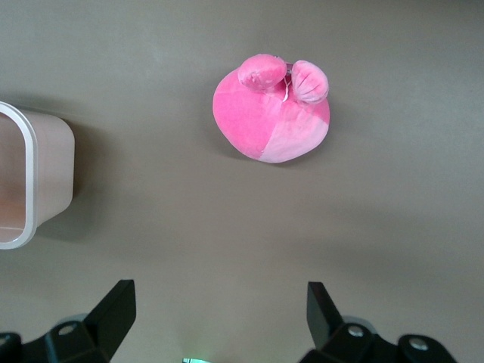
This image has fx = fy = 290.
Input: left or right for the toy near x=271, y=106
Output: right
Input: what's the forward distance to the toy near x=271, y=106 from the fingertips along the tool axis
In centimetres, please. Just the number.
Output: 24.3
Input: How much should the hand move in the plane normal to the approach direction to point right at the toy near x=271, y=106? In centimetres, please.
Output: right: 4.9 and up: 13.4
